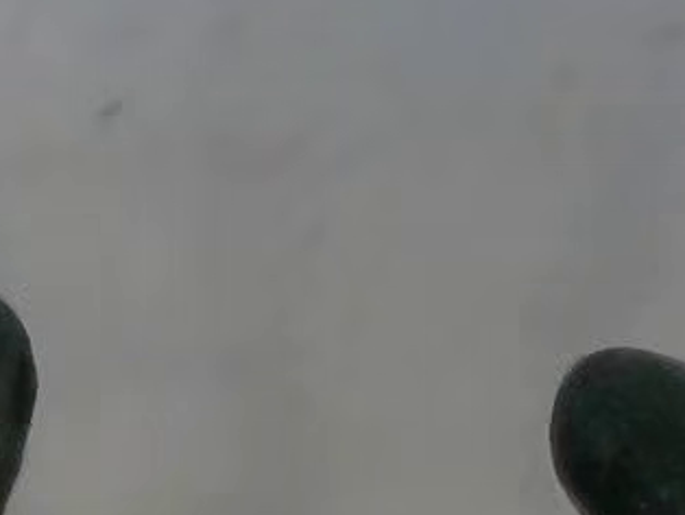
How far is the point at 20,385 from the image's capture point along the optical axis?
9.7 centimetres

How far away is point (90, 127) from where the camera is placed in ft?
2.105

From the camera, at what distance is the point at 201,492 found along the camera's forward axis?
84.1 cm

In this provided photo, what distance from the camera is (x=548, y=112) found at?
66.0cm

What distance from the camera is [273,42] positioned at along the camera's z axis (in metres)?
0.618

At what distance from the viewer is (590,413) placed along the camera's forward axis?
10.3cm
